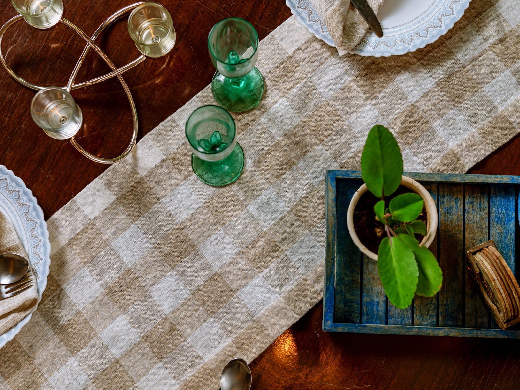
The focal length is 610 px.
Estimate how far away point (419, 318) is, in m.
0.74
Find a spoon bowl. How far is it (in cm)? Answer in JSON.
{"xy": [6, 268], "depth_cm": 74.8}
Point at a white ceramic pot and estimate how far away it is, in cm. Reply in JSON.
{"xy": [427, 207], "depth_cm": 66.7}
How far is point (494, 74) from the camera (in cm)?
80.0
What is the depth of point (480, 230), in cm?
74.3
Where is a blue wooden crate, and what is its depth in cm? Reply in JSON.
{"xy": [451, 244], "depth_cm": 74.5}
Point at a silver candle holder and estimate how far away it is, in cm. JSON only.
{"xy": [59, 98], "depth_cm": 75.2}
